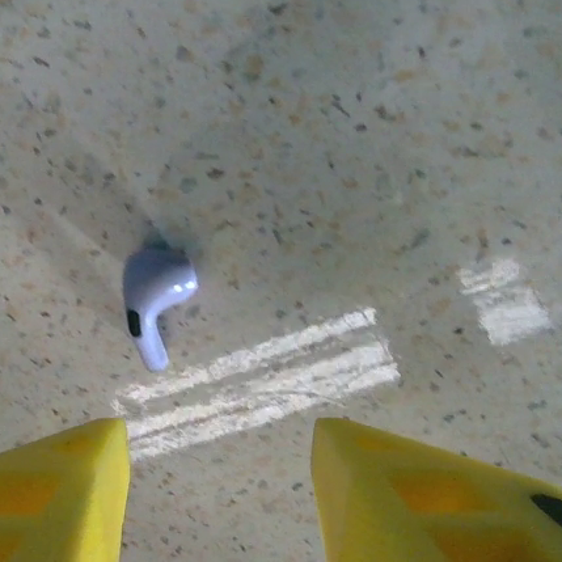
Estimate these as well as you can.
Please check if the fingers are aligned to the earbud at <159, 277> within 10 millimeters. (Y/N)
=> N
